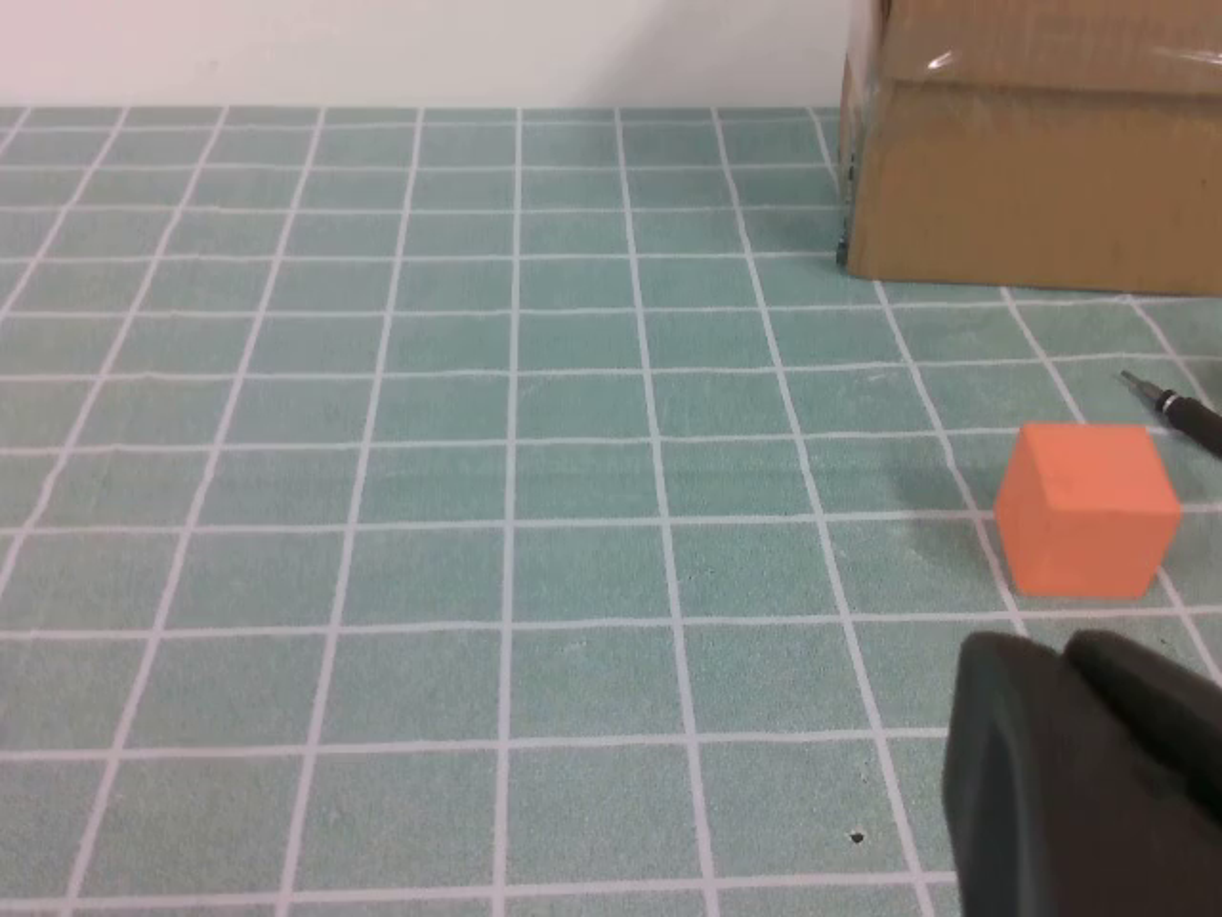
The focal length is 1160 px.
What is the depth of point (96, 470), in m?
0.384
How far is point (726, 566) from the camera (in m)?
0.350
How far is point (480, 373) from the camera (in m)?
0.424
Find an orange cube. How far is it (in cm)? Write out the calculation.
Location: (1085, 507)
Endpoints: (995, 508), (1178, 513)
Size in the image = √((1178 - 995)² + (513 - 508)²) = 183 px
Actual size ≈ 5.5 cm
Depth = focal length × actual size / size in the image = 1160 × 5.5 / 183 = 34.9 cm
